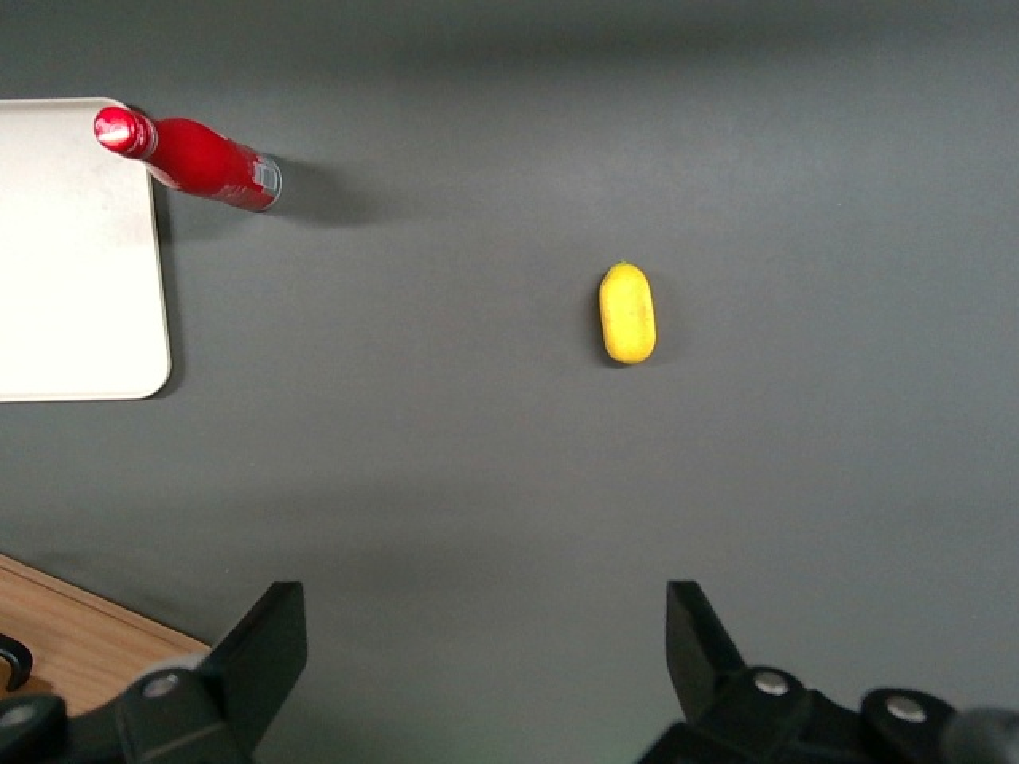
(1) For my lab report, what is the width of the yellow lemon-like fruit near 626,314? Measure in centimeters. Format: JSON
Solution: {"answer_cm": 4.7}
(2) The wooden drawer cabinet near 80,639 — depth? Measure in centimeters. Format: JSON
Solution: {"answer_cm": 57.5}
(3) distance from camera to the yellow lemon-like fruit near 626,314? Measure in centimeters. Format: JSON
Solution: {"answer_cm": 51.8}
